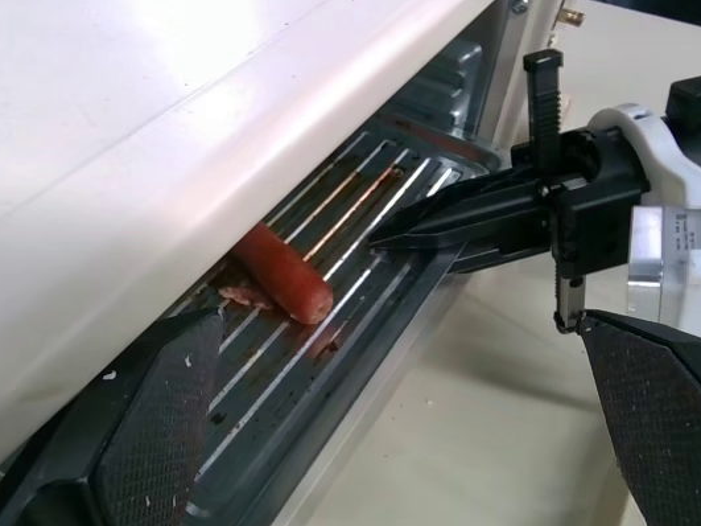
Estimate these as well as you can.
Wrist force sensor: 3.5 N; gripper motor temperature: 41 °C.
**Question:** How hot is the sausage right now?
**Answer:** Can't tell from the photo.

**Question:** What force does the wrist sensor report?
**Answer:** 3.5 N

**Question:** Is the metal sausage tray at 314,403 nearer the camera than the surface at 391,460, or is it the reverse?
**Answer:** The metal sausage tray at 314,403 is closer to the camera.

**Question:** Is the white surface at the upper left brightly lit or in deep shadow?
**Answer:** Brightly lit, with glare.

**Question:** The surface at 514,79 — depth? Report lengths in centimeters.
**Answer:** 25.6 centimetres, roughly.

**Question:** Depth reading at the surface at 655,315? Report lengths in centimeters.
**Answer:** Roughly 15.0 centimetres from the viewpoint.

**Question:** What's the range from the camera to the red sausage at 280,274? Report lengths in centimeters.
**Answer:** Depth: 20.5 centimetres.

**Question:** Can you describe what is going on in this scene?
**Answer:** A reddish sausage lies on a dirty, ridged dark metal tray that sits partly under a white surface. Black gripper fingers show at the lower corners, and another black gripper with white parts reaches toward the tray from the right.

